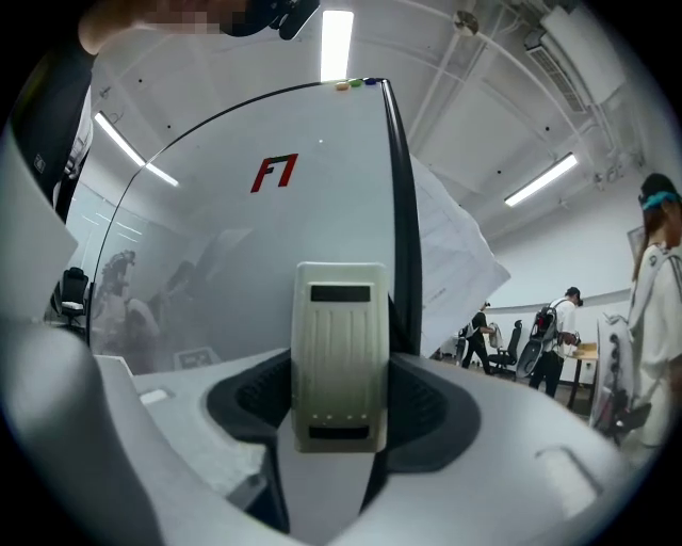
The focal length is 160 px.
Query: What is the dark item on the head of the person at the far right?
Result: A cap
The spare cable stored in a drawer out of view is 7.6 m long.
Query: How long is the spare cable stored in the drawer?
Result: 7.6 m
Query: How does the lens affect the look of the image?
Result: The wide fisheye lens bends straight lines and leaves dark, rounded corners.
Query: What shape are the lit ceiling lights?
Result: Long, thin rectangles
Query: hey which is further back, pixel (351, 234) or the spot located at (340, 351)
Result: pixel (351, 234)
